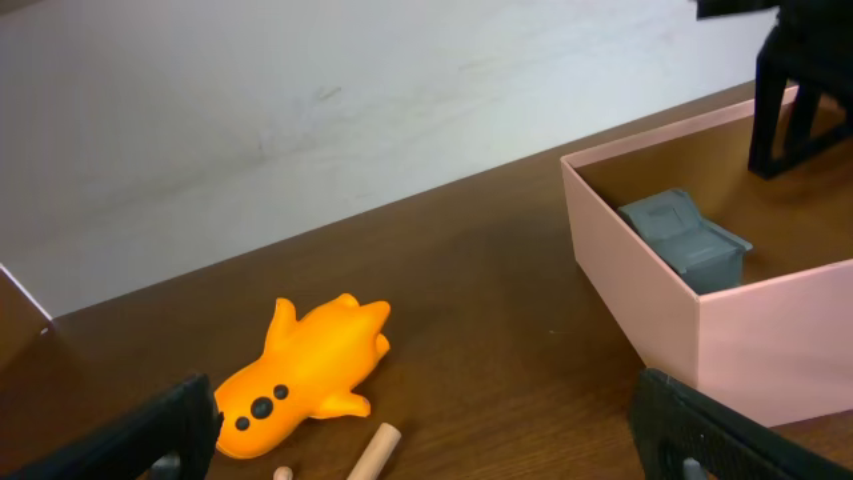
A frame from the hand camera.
**Question:** Find the left/right offset of the orange toy at x=324, y=351 relative to the tips of the gripper.
Options: 7.4 centimeters left | 7.4 centimeters right
**Answer:** 7.4 centimeters left

**Question:** How far does the arm still need to advance before the fingertips are even with the orange toy at x=324, y=351?
Options: 17.3 centimeters | 8.2 centimeters | 11.9 centimeters
**Answer:** 17.3 centimeters

